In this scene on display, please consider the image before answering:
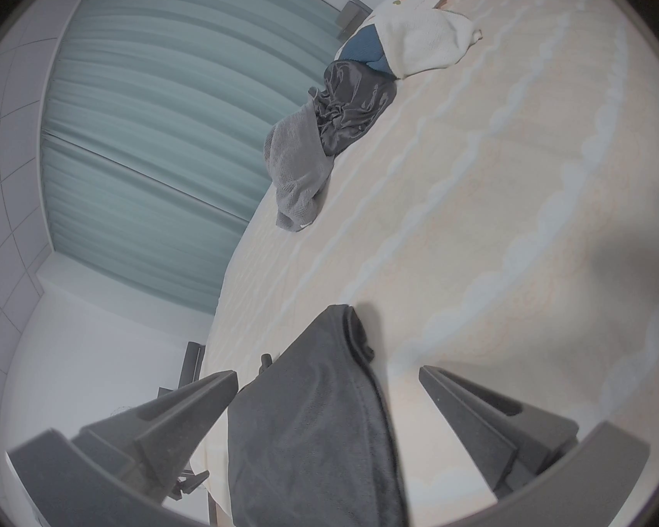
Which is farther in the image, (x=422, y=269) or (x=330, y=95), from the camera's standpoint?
(x=330, y=95)

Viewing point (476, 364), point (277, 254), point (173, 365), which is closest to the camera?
point (476, 364)

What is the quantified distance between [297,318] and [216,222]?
169.4 cm

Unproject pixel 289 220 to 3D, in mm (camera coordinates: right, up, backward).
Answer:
(-72, 77, -354)

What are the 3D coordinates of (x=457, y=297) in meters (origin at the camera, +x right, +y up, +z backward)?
(0.071, -0.018, -0.099)

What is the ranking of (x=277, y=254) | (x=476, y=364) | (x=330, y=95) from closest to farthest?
(x=476, y=364) < (x=330, y=95) < (x=277, y=254)

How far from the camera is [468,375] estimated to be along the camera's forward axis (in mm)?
78

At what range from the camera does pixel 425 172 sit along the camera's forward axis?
0.151 meters

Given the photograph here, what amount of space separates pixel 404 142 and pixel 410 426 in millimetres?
245

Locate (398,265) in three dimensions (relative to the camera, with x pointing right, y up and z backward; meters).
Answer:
(0.051, -0.001, -0.143)

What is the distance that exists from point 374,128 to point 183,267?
2265 millimetres

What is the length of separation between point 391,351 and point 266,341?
0.748ft

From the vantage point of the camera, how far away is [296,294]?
0.263 meters

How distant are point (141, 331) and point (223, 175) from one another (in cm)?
220.2

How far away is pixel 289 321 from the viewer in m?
0.250

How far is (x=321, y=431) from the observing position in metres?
0.116

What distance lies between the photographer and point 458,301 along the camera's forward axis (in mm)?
98

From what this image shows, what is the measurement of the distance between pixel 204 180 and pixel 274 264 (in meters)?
1.408

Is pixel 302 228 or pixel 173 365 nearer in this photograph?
pixel 302 228

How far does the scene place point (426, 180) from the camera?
0.484 feet

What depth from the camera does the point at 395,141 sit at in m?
0.204

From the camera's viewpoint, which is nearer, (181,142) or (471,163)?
(471,163)

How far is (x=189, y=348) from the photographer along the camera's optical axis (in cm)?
201.3
